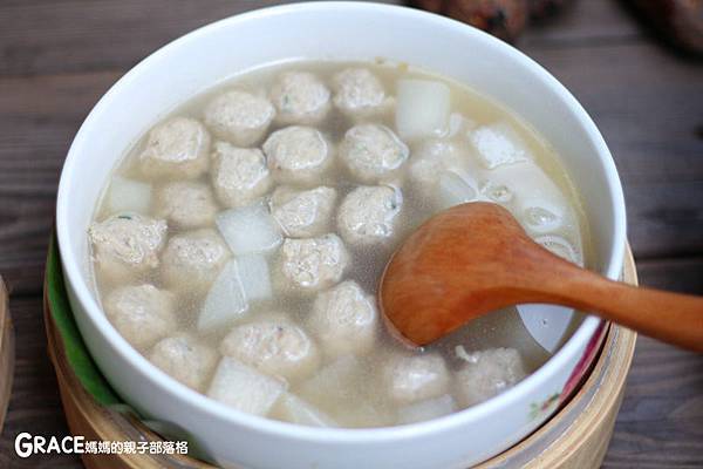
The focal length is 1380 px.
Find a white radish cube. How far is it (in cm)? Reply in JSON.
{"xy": [245, 387], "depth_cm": 50.1}
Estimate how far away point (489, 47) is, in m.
0.587
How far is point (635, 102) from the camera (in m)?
0.720
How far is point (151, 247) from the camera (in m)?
0.552
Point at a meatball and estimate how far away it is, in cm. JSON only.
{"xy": [272, 347], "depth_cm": 51.6}
